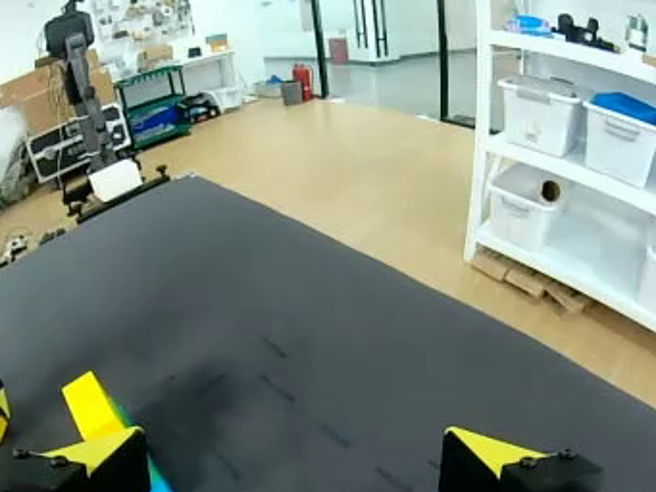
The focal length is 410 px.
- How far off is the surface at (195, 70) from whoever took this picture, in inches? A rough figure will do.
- 153 in
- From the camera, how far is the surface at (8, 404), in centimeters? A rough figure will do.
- 34 cm
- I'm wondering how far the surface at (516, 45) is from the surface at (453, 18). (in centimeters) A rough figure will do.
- 199 cm
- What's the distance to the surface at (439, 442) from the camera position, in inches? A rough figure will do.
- 12 in
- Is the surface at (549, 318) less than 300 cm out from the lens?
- yes
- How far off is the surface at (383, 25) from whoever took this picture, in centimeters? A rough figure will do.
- 330 cm
